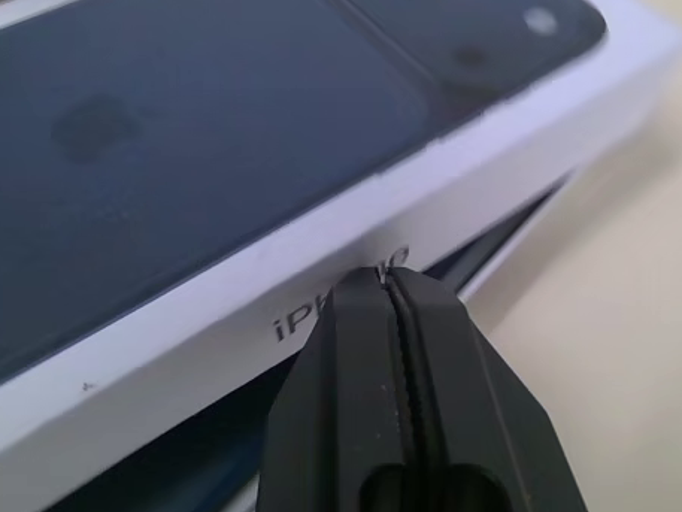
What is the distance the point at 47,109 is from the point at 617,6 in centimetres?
11.3

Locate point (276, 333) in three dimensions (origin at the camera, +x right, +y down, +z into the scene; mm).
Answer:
(-10, 12, 95)

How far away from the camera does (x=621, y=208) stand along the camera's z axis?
0.15m

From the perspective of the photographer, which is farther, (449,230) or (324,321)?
(449,230)

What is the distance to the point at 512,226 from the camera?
0.15 metres

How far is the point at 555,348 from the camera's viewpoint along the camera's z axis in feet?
0.46

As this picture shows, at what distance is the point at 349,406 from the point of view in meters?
0.06

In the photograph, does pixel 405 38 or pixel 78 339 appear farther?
pixel 405 38

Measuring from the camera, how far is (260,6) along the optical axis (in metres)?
0.12

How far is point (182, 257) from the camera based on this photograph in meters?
0.09

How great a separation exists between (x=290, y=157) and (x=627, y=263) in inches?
3.78

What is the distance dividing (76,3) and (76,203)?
5.2 centimetres

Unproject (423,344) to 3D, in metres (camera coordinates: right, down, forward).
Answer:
(0.010, 0.010, 0.070)

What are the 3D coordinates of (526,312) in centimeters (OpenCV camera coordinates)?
(4.4, 1.4, 14.2)

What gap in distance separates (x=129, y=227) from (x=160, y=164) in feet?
0.04

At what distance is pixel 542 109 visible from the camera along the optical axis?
0.10m

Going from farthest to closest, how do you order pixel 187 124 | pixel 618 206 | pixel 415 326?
pixel 618 206 → pixel 187 124 → pixel 415 326

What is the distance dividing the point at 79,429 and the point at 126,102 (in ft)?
0.18

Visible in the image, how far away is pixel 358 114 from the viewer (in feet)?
0.34

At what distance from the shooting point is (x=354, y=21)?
0.376 ft

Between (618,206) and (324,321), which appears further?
(618,206)

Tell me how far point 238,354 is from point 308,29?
64 millimetres

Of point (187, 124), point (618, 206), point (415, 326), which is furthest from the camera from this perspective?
point (618, 206)
